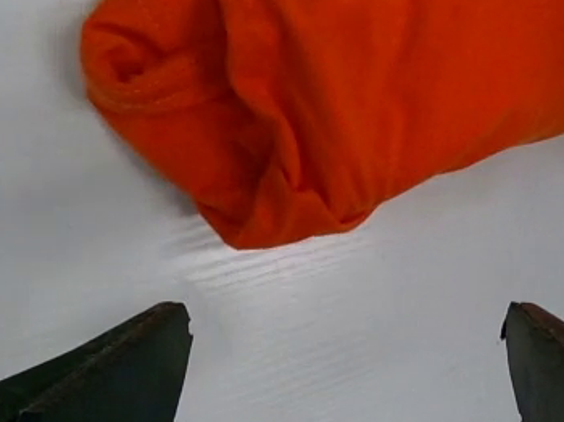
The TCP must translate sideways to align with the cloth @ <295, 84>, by 1.8 centimeters to the left.
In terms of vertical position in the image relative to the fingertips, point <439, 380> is further down.
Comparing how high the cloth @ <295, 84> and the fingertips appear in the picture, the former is higher.
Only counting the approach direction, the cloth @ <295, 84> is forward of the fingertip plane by 8.7 centimeters.
